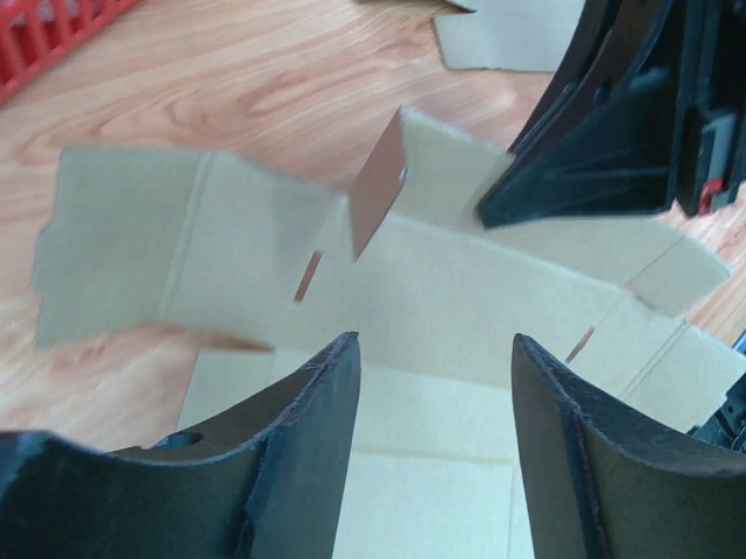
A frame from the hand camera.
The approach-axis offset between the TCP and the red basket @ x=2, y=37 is fourteen centimetres.
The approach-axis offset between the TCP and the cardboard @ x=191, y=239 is seven centimetres.
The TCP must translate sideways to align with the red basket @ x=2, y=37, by nineteen centimetres left.
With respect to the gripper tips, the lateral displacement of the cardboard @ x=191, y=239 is ten centimetres left.
